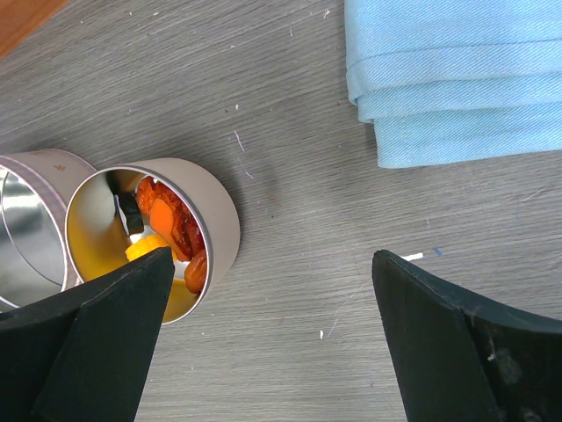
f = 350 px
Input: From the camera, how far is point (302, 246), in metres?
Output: 0.269 m
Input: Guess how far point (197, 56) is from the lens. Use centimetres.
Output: 25.3 cm
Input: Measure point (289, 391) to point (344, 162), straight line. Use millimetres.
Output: 210 mm
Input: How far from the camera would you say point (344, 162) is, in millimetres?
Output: 244 mm
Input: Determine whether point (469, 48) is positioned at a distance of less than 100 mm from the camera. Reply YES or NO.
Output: NO
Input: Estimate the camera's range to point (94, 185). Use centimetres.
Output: 24.2 cm
